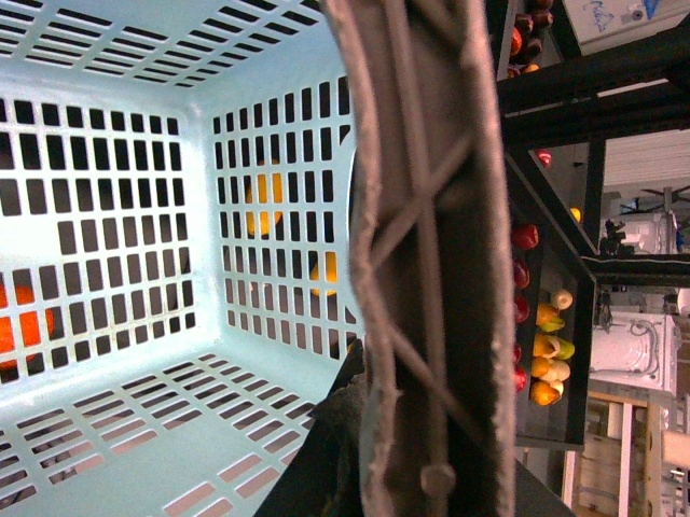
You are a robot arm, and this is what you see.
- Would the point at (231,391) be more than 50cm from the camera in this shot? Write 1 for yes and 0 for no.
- 0
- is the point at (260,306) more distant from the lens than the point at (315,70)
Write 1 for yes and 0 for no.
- 1
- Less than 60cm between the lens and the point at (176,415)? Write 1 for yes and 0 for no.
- 1
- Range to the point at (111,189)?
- 29.1cm
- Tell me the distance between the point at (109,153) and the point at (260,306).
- 14.9cm
